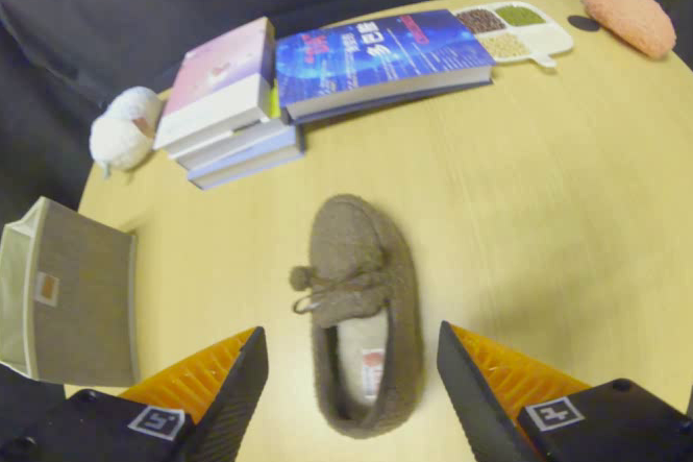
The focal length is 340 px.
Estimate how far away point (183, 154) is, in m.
0.391
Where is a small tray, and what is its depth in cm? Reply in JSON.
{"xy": [519, 33], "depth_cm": 40.4}
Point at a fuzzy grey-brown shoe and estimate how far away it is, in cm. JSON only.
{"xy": [357, 278], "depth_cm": 25.1}
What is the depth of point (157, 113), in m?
0.572
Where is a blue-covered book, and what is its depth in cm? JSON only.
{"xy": [385, 59], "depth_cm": 38.2}
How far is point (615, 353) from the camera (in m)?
0.216
